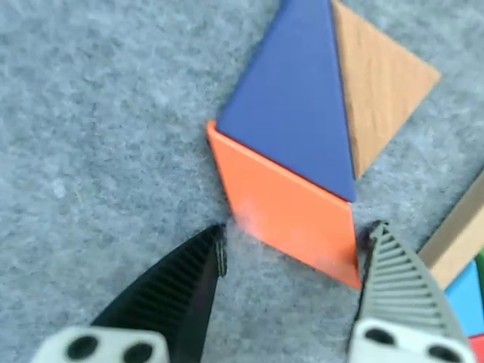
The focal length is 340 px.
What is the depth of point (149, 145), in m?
0.101
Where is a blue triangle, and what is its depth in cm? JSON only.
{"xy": [295, 113], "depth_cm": 9.0}
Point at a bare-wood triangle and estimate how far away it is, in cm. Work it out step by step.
Location: (378, 84)
Opposite edges: (344, 89), (440, 76)
Size in pixels = √((440 - 344)² + (89 - 76)²) = 97 px
True size ≈ 2.3 cm
Distance = focal length · true size / size in pixels = 340 · 2.3 / 97 = 8.1 cm
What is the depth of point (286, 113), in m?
0.090
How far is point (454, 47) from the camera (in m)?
0.089
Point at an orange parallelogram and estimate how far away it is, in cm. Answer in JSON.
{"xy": [283, 215], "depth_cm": 10.5}
